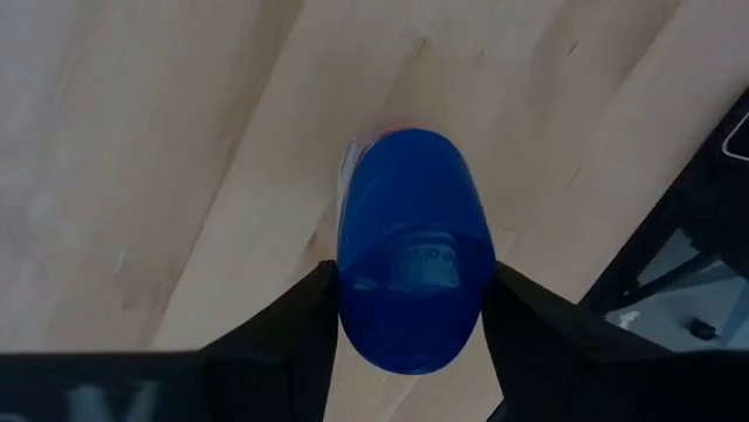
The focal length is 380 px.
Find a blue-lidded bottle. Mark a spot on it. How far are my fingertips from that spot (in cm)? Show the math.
Where the fingertips would meet: pixel (412, 280), depth ≈ 11.0 cm
Blue-lidded bottle: pixel (414, 239), depth ≈ 8.9 cm
Ahead = object depth − fingertip depth = 8.9 − 11.0 = -2.1 cm
Right of the fingertips ≈ -0.1 cm
Down from the fingertips ≈ -1.3 cm
Total distance = √(ahead² + right² + down²) = √((-2.1)² + (-0.1)² + (-1.3)²) = 2.5 cm
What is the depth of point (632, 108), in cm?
17.7
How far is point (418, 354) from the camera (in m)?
0.10
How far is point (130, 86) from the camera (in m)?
0.15
